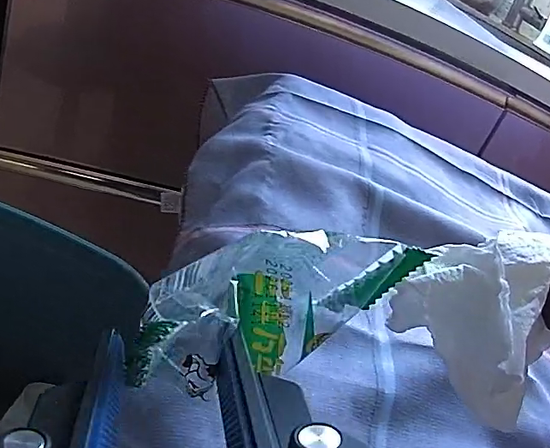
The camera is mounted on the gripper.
depth order the spot at pixel column 258, row 409 vs the spot at pixel column 493, row 80 - farther ... the spot at pixel column 493, row 80
extra camera distance the spot at pixel column 194, row 116 compared to the spot at pixel column 44, row 48 ... 9.9 centimetres
camera-to-spot at pixel column 69, row 183 distance ... 71.2 centimetres
farther object (the spot at pixel column 36, row 194 | the spot at pixel column 68, row 411) ... the spot at pixel column 36, row 194
the spot at pixel column 68, row 411 distance from the spot at pixel column 44, row 48 ... 61.3 centimetres
